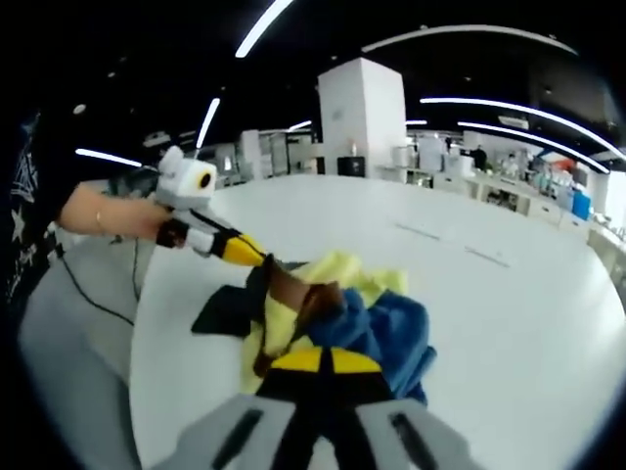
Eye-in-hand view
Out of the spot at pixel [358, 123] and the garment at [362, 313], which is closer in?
garment at [362, 313]
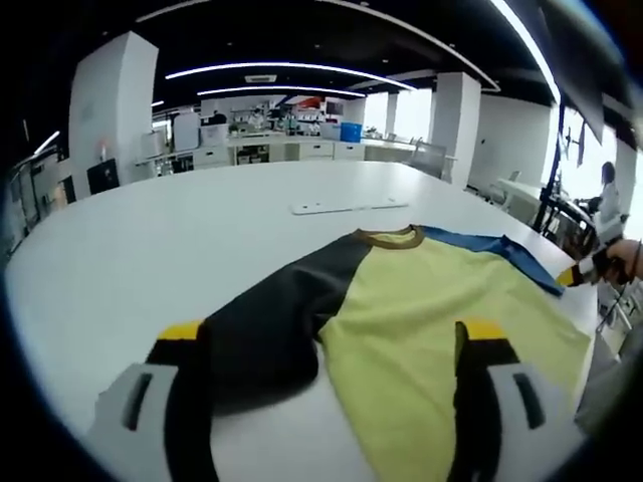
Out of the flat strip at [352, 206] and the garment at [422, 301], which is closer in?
garment
